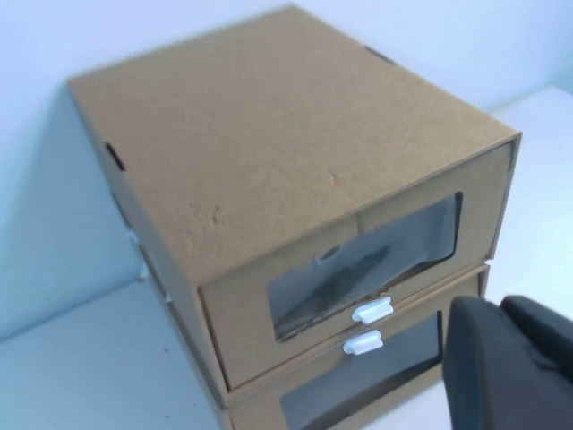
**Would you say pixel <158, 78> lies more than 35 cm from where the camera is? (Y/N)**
Y

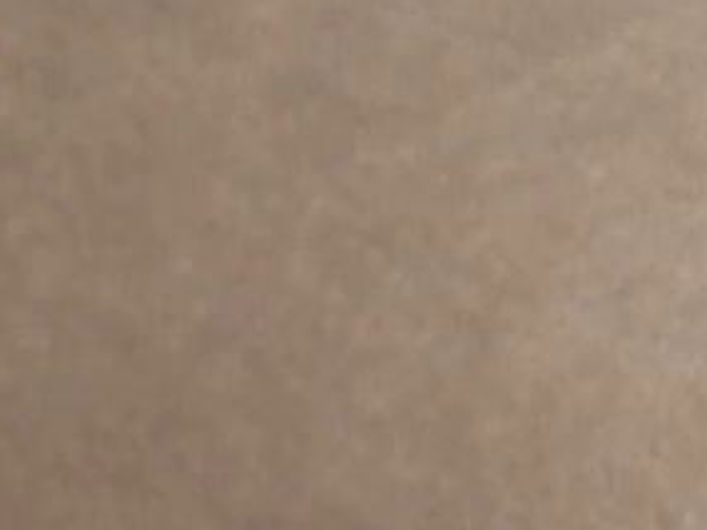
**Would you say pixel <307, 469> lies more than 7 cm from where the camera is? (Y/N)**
Y

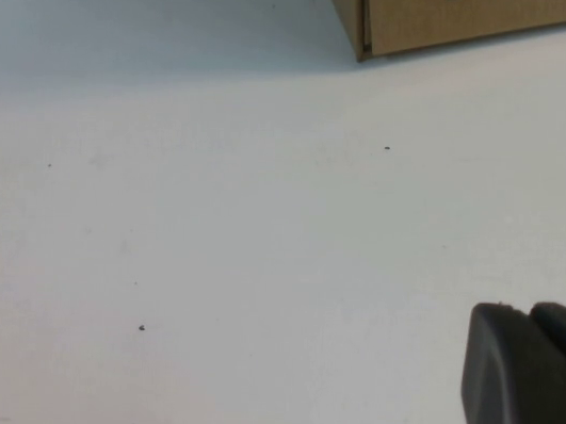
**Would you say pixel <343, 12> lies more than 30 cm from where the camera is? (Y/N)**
Y

